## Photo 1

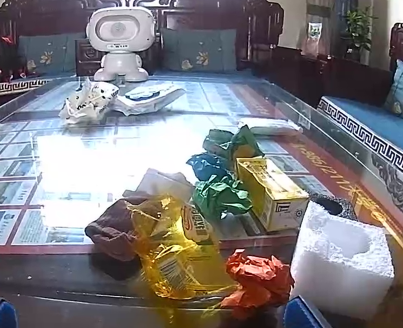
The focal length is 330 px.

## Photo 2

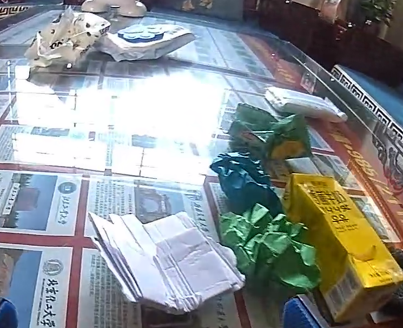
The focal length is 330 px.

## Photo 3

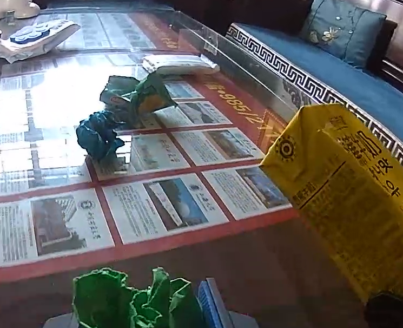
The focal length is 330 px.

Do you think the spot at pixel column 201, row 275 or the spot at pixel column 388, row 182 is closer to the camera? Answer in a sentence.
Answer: The spot at pixel column 388, row 182 sits closer.
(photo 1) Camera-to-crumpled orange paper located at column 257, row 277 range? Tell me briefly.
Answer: Depth: 22 cm.
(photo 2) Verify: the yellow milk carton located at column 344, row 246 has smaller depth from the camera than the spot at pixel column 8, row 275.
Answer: No
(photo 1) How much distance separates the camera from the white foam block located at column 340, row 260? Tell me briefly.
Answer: Close to 24 cm.
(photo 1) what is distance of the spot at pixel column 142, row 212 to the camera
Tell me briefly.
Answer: Depth: 28 cm.
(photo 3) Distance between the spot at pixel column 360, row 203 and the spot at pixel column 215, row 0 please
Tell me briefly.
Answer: ~183 cm
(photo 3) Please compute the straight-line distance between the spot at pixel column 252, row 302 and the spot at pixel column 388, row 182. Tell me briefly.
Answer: Straight line: 14 cm.
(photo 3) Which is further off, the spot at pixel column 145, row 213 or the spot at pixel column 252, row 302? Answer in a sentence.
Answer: It would be the spot at pixel column 145, row 213.
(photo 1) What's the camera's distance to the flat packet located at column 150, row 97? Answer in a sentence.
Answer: That's 79 cm.
